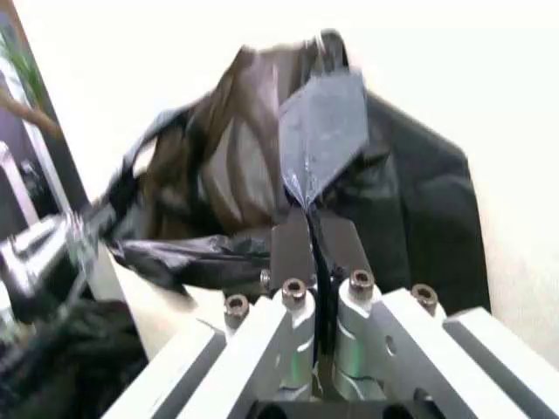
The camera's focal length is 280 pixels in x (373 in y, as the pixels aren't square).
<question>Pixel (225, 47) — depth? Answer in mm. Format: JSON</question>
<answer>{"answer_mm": 428}</answer>
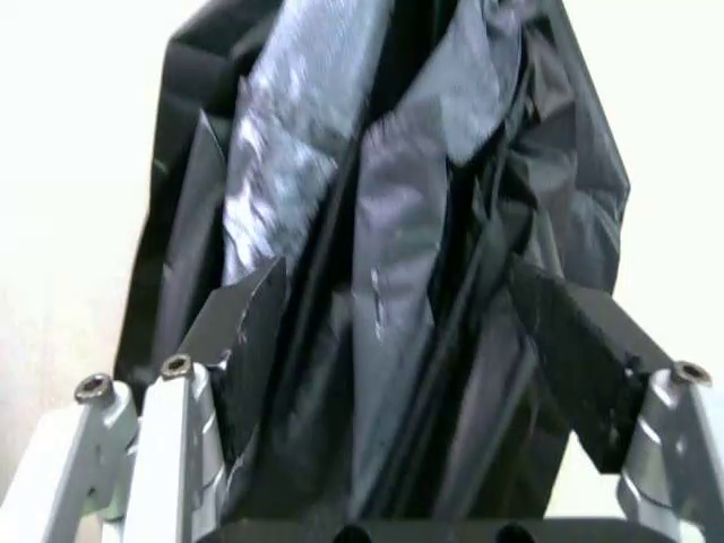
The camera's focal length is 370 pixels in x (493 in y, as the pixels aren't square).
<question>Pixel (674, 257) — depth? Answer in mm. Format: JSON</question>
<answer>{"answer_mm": 245}</answer>
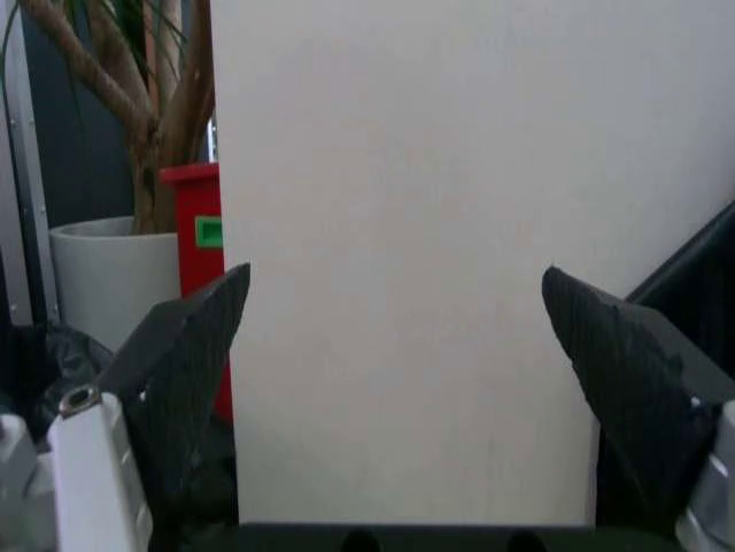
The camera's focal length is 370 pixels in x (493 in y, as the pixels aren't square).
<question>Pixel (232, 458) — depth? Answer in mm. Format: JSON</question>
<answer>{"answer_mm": 490}</answer>
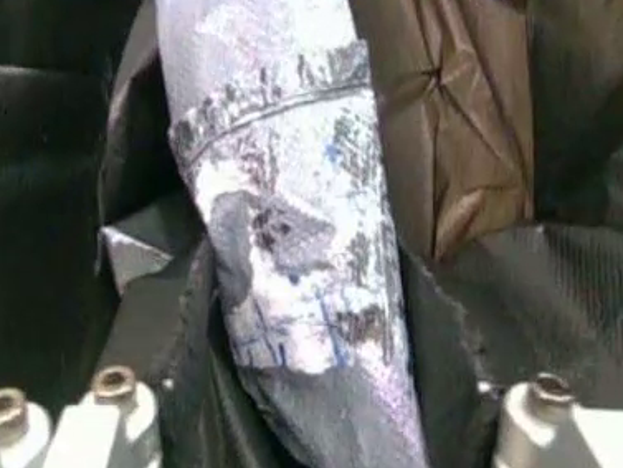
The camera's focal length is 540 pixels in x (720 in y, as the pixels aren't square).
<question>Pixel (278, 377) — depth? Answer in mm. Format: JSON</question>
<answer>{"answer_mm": 108}</answer>
